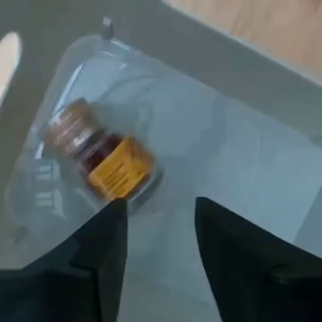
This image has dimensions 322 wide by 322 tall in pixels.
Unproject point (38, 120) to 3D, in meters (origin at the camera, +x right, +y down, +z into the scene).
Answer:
(-0.070, -0.023, 0.160)

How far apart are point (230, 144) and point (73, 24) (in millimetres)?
117

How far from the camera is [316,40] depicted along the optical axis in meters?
0.192

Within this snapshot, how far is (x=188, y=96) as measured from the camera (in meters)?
0.177

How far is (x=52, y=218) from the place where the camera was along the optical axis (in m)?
0.164

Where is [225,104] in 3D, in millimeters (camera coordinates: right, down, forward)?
(39, -35, 183)

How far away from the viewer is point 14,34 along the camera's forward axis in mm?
154

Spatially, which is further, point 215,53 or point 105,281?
point 215,53

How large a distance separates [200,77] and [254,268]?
0.135 meters

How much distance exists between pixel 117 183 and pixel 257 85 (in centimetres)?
10.9

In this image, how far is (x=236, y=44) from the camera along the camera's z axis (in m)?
0.181

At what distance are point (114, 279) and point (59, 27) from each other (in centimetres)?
14.1

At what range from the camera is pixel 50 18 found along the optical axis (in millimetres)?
157

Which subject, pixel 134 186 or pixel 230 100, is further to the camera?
pixel 230 100

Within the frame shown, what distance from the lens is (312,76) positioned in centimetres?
19.2

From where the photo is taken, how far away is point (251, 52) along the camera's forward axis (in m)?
0.183

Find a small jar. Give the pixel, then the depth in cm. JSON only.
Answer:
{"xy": [102, 161], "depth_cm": 13.9}

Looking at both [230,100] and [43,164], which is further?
[230,100]
